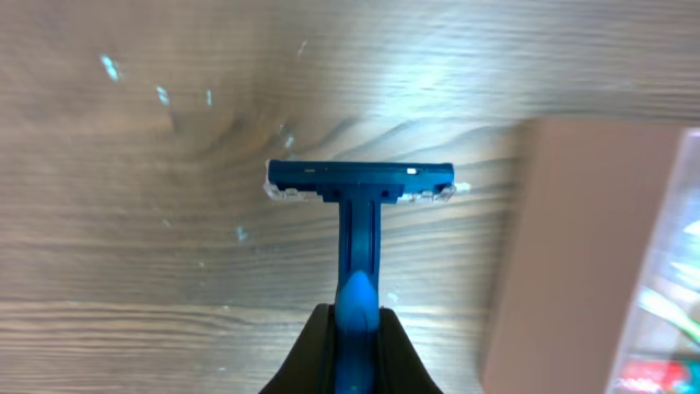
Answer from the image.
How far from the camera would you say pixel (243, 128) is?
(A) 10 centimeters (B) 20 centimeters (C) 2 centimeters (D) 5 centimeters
B
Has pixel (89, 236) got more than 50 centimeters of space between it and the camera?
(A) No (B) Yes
A
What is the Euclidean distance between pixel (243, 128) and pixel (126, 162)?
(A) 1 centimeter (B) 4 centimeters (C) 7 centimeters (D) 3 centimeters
C
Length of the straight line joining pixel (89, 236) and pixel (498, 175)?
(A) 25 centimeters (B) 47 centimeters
A
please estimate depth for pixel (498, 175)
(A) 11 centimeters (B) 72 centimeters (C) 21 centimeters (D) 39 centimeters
C
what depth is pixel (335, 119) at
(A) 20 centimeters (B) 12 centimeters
A
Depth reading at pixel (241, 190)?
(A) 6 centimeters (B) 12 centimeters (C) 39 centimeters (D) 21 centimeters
D
